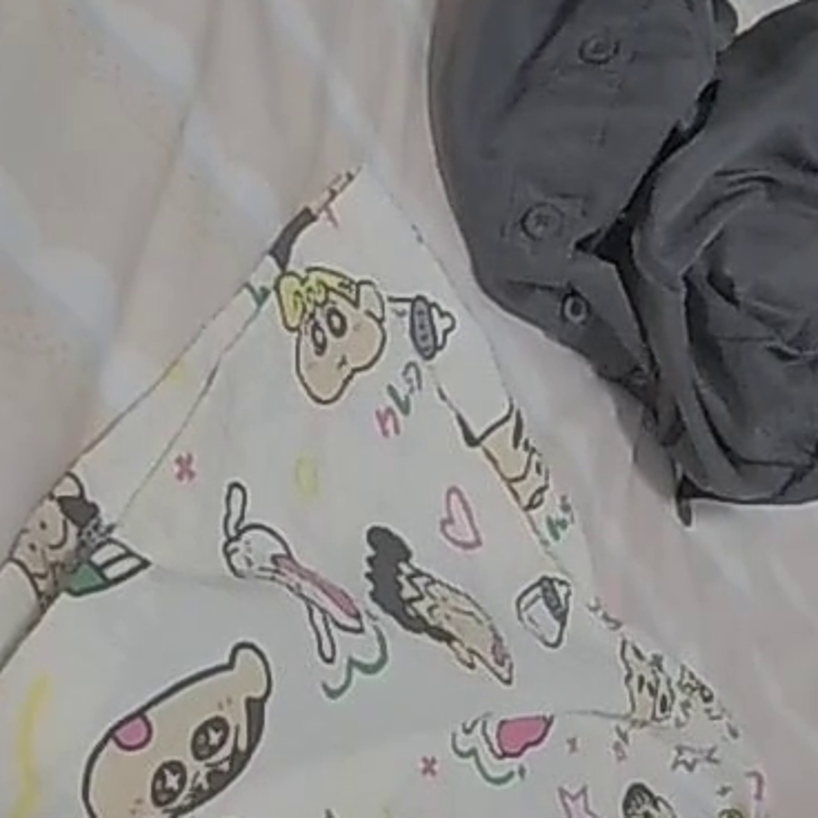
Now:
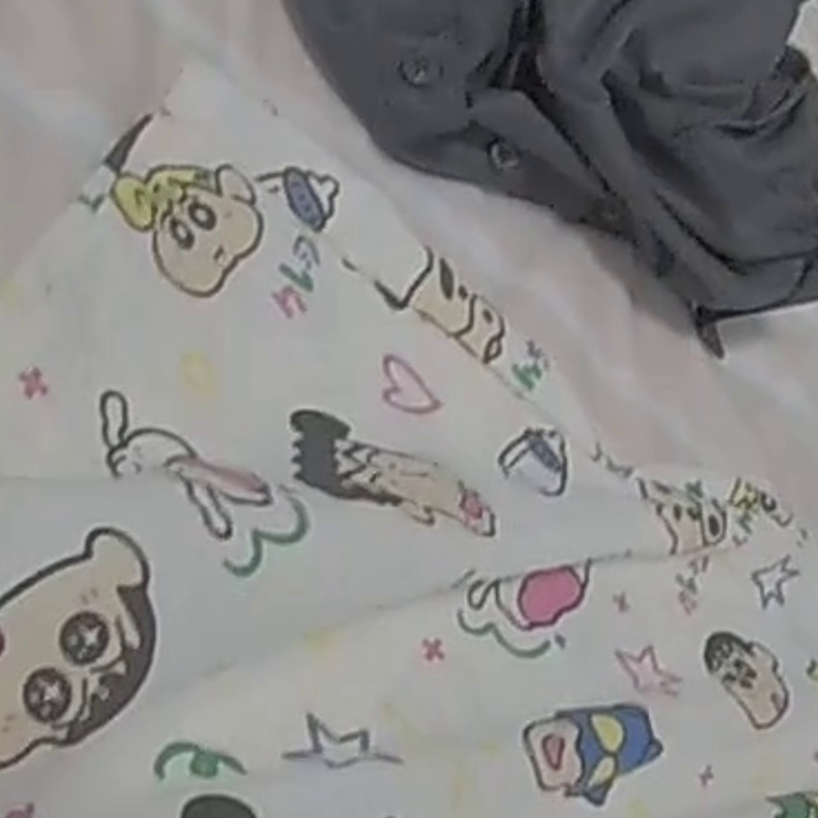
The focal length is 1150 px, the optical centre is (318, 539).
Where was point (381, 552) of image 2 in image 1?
[423, 682]
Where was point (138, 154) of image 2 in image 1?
[300, 250]
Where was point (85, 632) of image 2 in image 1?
[211, 734]
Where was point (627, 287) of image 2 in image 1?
[634, 448]
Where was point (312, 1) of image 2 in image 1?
[459, 123]
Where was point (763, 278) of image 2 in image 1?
[754, 477]
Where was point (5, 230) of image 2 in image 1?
[181, 303]
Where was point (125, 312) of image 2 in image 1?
[261, 407]
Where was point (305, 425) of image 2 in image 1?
[377, 543]
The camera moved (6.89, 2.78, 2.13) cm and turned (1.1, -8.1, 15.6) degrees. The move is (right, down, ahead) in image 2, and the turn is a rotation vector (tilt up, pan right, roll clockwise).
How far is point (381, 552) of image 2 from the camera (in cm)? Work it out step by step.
Same point in image 1: (423, 682)
Lens distortion: small
With the camera's turn undone = (423, 682) rotated by (-1.1, 8.1, -15.6) degrees = (628, 651)
Parallax in x = 628 - 381 = 247 px
Pixels from centre = 628 - 318 = 310 px
Depth = (focal length * move right - pixels from centre * move ahead) / parallax = (1150 * 6.89 - 310 * 2.13) / 247 = (7923.5 - 660.3) / 247 = 7263.2 / 247 = 29.4 cm
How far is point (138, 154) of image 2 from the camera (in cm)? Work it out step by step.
Same point in image 1: (300, 250)
Lens distortion: too large to triangulate
Depth: about 30.9 cm
